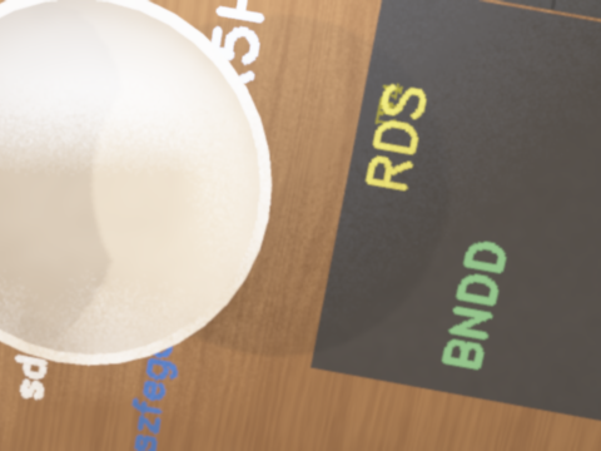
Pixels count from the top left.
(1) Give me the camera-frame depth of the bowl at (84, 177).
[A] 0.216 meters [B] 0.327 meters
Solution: [A] 0.216 meters
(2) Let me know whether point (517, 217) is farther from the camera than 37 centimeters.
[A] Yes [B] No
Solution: [B] No
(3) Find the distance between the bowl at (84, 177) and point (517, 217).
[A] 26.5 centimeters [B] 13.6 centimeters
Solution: [B] 13.6 centimeters
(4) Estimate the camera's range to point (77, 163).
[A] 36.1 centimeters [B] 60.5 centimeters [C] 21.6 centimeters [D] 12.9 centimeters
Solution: [C] 21.6 centimeters
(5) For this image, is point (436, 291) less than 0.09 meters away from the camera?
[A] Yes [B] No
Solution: [B] No
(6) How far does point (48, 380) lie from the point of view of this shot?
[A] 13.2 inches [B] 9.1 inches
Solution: [B] 9.1 inches
